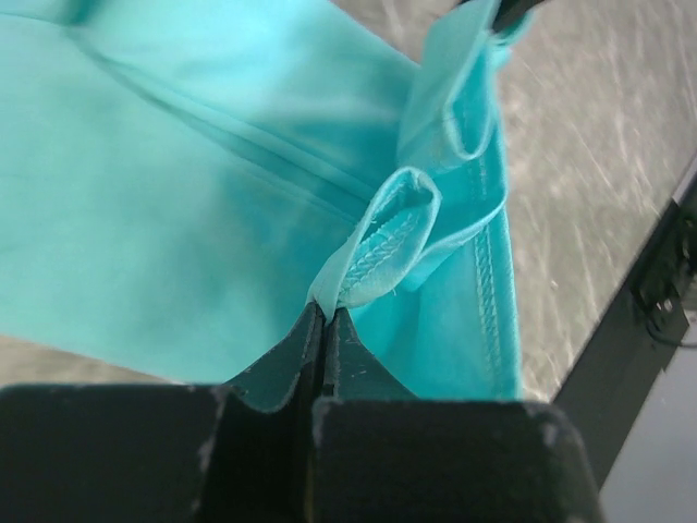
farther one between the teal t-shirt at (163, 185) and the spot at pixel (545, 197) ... The spot at pixel (545, 197).
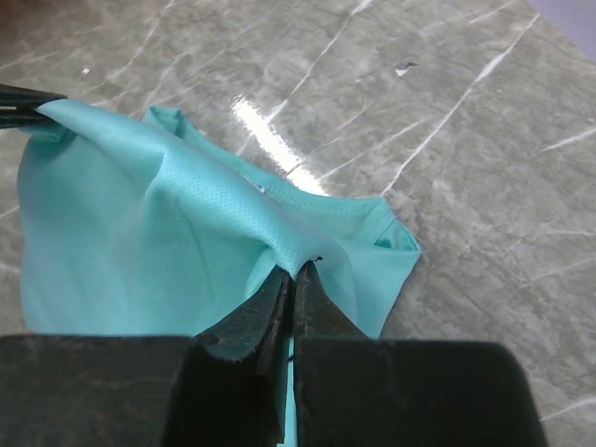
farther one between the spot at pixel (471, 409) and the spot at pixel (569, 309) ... The spot at pixel (569, 309).
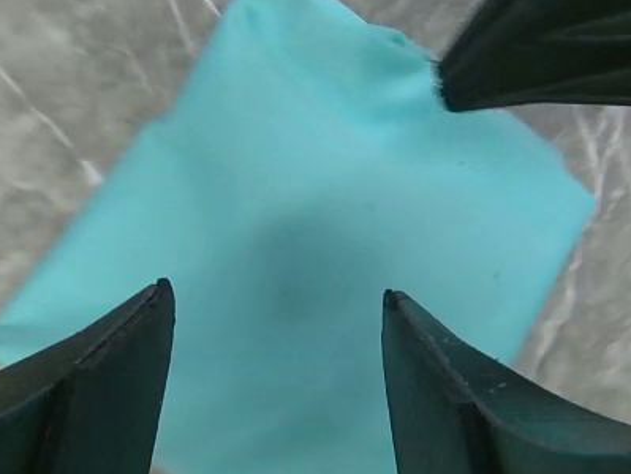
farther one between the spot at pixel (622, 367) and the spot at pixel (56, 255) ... The spot at pixel (622, 367).
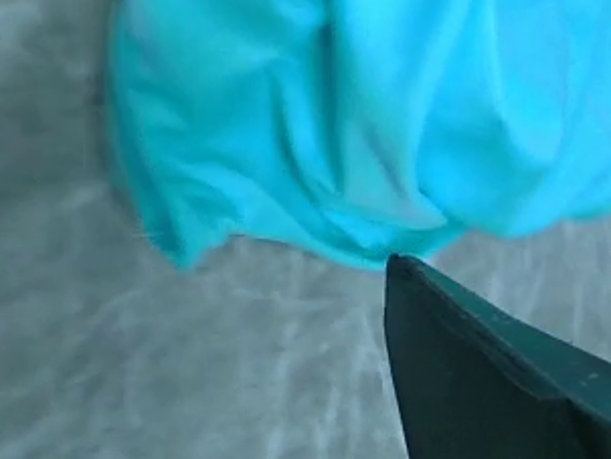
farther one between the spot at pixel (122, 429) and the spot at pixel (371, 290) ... The spot at pixel (371, 290).
